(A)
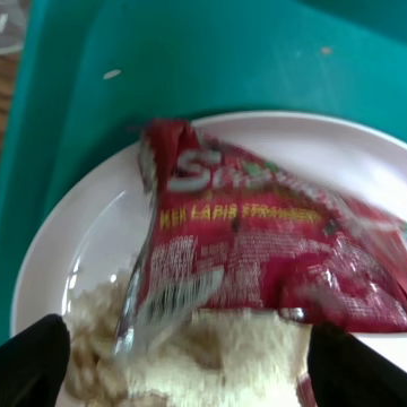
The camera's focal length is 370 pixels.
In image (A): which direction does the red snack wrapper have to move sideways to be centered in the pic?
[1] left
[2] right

[1] left

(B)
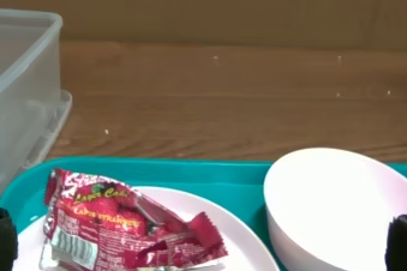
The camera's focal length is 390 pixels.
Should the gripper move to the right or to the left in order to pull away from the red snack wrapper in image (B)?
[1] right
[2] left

[1] right

